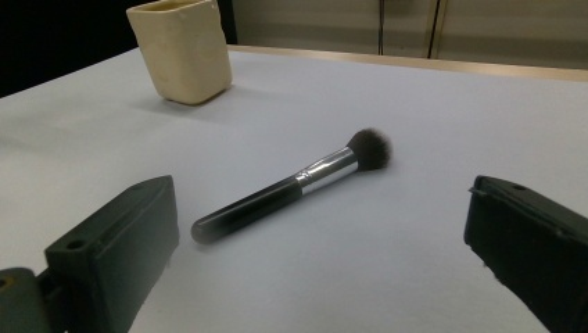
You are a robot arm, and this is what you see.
**Planning a pinch grasp on the handle: how wide is it?
[A] 3.7cm [B] 7.9cm [C] 1.7cm**
C

**Not the length, the width: how wide is the polished metal ferrule?
[A] 2.0cm [B] 3.7cm**
A

**wondering how long the handle is
[A] 11.6cm [B] 17.0cm [C] 7.9cm [D] 24.9cm**
C

**Need depth of the handle from the camera.
[A] 20.3cm [B] 10.8cm [C] 5.8cm [D] 38.0cm**
A

